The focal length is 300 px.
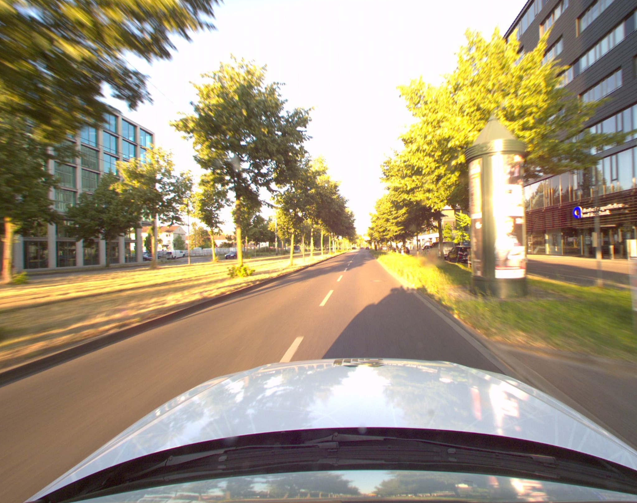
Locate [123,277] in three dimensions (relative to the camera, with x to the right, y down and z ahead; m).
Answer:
(-10.78, 1.43, 18.57)

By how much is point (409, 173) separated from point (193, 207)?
2845 cm

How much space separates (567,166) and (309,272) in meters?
13.7

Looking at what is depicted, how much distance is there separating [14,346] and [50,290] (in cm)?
1041

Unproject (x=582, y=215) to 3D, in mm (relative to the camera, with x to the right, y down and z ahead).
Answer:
(22335, -2997, 22866)

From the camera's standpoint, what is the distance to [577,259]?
69.5 feet

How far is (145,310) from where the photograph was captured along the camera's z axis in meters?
7.09

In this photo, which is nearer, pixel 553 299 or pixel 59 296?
pixel 553 299

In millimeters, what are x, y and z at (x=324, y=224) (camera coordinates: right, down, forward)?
(1171, -4077, 46360)

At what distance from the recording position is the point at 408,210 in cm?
2481

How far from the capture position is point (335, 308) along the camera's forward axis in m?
7.66

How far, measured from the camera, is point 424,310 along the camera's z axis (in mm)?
6954

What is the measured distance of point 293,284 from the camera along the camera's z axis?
43.6ft

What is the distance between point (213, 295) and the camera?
9.33m

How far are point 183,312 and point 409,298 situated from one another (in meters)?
5.87

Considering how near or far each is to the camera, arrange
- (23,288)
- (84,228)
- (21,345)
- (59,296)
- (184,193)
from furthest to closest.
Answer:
1. (84,228)
2. (184,193)
3. (23,288)
4. (59,296)
5. (21,345)

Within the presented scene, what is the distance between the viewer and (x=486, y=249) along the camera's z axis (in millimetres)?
7763

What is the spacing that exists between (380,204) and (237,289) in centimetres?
3512

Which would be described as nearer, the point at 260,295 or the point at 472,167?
the point at 472,167

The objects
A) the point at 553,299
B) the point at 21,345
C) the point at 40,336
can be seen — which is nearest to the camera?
the point at 21,345

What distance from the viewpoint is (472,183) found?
8.53m

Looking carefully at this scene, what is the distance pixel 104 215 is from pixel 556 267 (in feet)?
139

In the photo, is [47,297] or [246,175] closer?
[47,297]
